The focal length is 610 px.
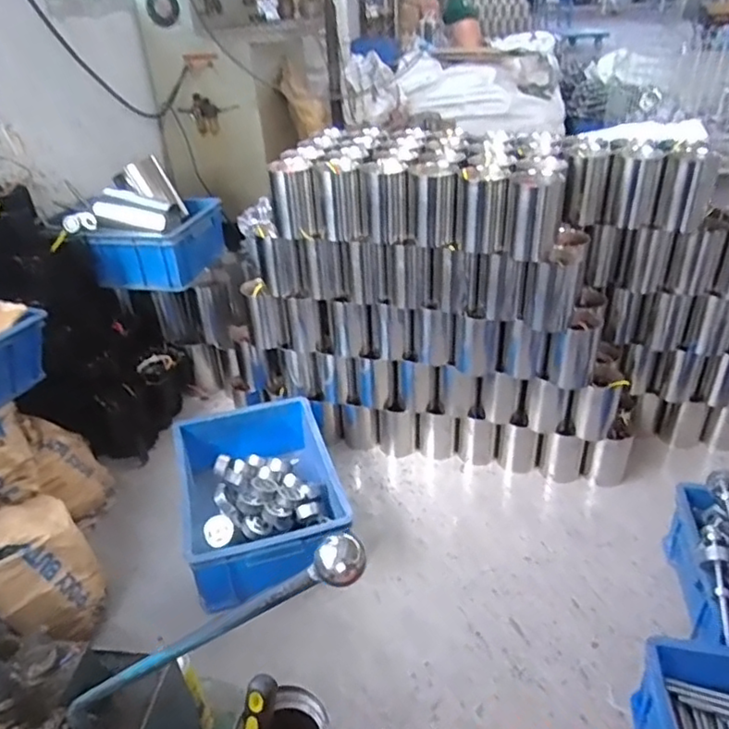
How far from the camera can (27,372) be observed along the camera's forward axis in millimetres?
1194

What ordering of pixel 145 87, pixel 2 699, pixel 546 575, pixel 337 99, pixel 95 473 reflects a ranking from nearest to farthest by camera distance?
pixel 2 699 → pixel 546 575 → pixel 95 473 → pixel 337 99 → pixel 145 87

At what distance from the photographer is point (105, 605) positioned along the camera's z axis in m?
1.062

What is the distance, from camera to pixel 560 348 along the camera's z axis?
114.2 centimetres

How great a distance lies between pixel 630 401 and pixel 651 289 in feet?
0.802

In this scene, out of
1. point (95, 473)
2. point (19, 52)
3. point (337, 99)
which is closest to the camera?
point (95, 473)

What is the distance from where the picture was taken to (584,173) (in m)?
1.174

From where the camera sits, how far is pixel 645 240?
117.6 cm

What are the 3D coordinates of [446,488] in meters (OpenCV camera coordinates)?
(0.178, 0.271, 1.315)

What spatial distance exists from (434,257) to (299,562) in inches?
23.80

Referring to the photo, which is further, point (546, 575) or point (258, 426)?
point (258, 426)

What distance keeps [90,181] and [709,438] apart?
1855 millimetres

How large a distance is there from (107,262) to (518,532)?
1120 millimetres

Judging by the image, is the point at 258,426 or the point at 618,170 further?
the point at 258,426

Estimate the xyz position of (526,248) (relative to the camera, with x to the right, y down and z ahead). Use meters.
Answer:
(0.283, -0.202, 1.064)

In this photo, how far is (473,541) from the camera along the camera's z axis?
118.8 cm

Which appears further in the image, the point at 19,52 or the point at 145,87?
the point at 145,87

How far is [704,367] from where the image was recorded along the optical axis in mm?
1277

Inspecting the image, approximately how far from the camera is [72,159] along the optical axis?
1805 mm

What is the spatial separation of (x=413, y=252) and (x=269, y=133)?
1488mm

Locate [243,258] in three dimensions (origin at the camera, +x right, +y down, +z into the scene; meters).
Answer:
(-0.329, -0.288, 1.668)

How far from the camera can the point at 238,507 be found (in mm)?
1114

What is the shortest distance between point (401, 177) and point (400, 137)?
258mm
